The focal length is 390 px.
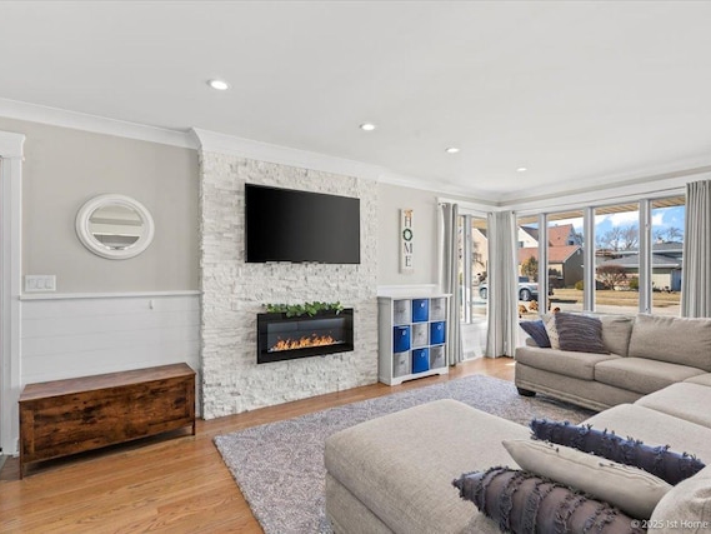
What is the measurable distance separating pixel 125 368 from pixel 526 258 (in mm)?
5409

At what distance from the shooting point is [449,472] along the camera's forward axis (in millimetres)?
1495

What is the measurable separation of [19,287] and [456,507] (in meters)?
3.34

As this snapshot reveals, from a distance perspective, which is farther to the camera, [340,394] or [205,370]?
[340,394]

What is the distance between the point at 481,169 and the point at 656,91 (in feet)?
6.91

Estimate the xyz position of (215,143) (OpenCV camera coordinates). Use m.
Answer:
(-1.27, -1.13, 3.57)

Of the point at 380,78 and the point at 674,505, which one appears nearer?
the point at 674,505

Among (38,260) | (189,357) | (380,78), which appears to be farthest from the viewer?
(189,357)

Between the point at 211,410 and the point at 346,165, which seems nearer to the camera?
the point at 211,410

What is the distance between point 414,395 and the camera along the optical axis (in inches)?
161

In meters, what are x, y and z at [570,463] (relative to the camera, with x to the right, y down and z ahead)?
(0.56, 0.52, 1.01)

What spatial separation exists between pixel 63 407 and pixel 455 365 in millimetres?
4344

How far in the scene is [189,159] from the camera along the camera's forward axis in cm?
362

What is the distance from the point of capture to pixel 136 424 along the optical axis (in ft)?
9.55

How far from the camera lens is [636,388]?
10.2ft

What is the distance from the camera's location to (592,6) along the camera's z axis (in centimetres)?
178

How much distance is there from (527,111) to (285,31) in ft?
6.30

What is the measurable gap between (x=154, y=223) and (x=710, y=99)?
4414 millimetres

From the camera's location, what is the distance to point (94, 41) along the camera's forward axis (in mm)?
2141

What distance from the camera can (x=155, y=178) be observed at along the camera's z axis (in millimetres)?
3460

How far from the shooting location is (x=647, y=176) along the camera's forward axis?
14.7 ft

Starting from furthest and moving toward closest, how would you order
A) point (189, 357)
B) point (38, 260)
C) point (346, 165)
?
1. point (346, 165)
2. point (189, 357)
3. point (38, 260)

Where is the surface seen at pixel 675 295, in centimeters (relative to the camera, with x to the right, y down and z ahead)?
(369, 33, 439)
